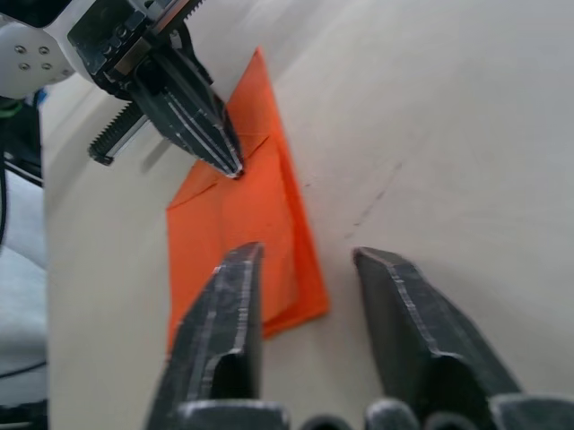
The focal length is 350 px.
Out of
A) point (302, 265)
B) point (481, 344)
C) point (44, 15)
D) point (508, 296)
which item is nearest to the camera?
point (481, 344)

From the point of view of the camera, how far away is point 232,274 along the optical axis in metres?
0.076

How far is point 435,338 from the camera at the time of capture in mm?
62

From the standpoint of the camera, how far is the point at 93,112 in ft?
1.059

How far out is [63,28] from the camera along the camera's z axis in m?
0.157

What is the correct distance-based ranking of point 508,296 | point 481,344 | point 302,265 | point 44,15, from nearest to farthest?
point 481,344 → point 508,296 → point 302,265 → point 44,15

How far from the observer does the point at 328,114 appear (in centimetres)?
14.8

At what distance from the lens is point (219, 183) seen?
0.166 m

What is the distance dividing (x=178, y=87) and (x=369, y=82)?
80mm

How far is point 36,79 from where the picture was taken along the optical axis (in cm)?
23.1

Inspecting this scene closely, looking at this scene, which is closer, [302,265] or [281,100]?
[302,265]

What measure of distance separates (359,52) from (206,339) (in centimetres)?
14.2

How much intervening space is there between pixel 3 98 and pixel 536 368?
0.319 metres

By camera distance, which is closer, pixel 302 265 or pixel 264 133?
pixel 302 265

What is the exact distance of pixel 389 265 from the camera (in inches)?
3.13

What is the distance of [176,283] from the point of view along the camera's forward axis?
156 millimetres

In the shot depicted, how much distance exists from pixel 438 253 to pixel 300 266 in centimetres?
4.3

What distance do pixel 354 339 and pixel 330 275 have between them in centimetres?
2.3

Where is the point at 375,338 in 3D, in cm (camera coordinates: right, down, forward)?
(2.2, 3.2, 8.8)

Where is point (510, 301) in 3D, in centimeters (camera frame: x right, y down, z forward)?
(5.5, 2.2, 8.7)

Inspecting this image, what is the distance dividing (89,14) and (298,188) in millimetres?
120

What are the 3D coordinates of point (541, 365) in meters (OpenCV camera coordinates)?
(0.057, 0.035, 0.079)

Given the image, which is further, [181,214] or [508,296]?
[181,214]
